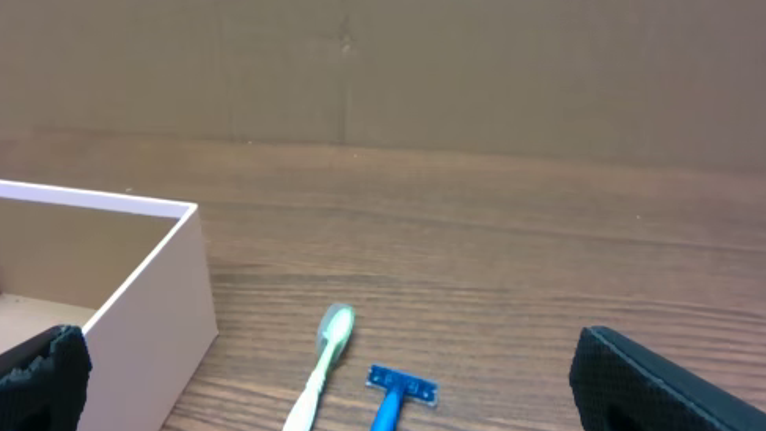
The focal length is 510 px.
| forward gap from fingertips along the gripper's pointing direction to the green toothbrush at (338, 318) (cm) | 19.4 |
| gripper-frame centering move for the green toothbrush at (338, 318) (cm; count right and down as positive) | 1.0, 15.9 |
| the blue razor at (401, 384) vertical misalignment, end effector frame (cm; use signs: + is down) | 17.0 |
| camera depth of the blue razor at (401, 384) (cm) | 30.1 |
